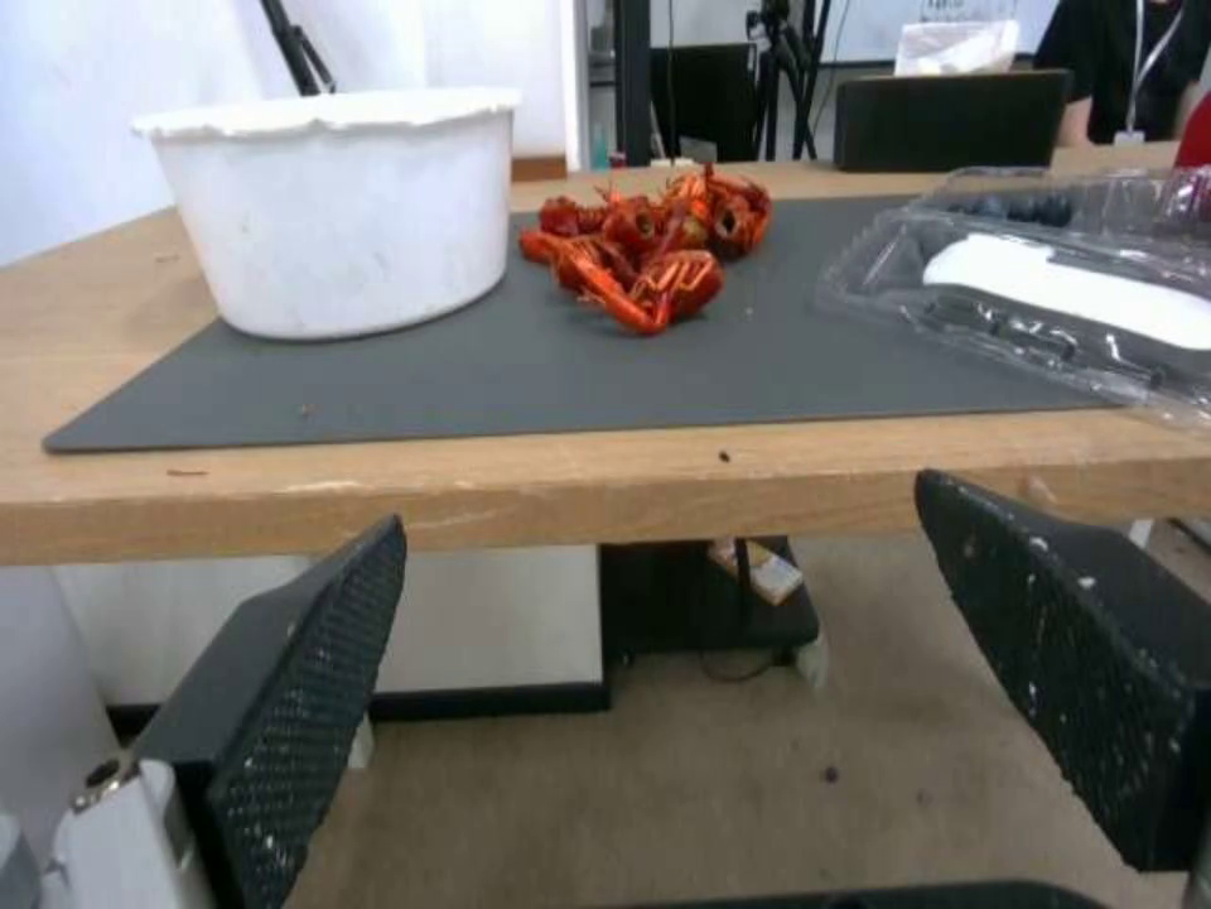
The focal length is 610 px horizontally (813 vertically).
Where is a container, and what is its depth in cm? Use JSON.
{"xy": [342, 216], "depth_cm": 31.6}
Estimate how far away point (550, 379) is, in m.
0.295
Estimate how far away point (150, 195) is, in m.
0.813
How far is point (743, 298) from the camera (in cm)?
37.5
